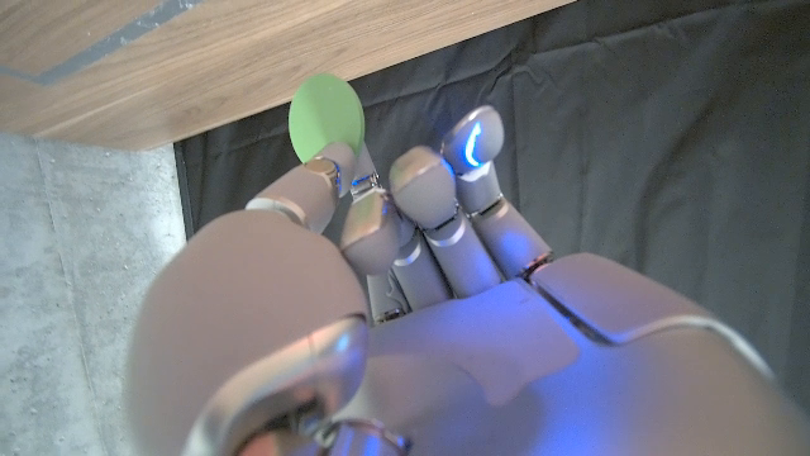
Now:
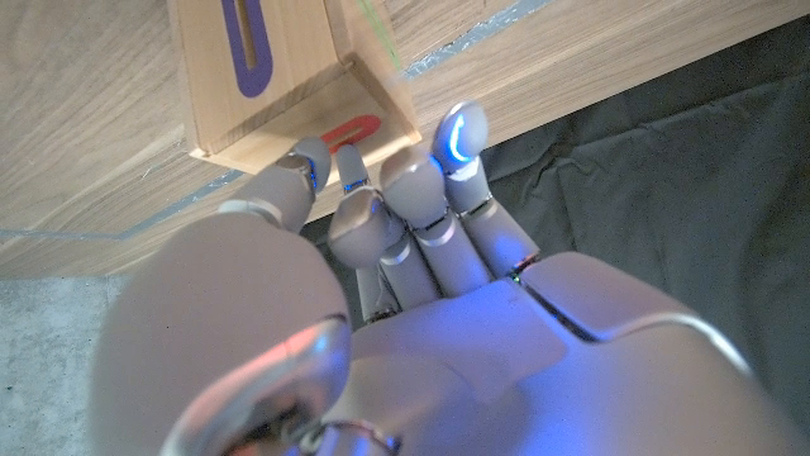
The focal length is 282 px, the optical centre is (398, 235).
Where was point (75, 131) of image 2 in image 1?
out of view
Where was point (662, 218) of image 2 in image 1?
[593, 135]
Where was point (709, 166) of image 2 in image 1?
[642, 89]
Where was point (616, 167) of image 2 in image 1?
[565, 81]
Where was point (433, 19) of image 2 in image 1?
out of view
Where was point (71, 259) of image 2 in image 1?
out of view
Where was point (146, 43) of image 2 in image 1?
out of view
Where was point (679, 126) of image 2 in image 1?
[627, 45]
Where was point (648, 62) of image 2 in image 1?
out of view
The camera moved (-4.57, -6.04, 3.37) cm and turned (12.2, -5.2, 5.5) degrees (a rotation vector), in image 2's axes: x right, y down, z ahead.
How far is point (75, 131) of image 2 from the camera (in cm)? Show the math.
Match in image 1: out of view, so can't triangulate
Estimated depth ~ 22.4 cm
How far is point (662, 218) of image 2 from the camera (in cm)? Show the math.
Match in image 1: (593, 135)
Lens distortion: small, but non-square pixels can throw off triangulation
Estimated depth ~ 41.7 cm
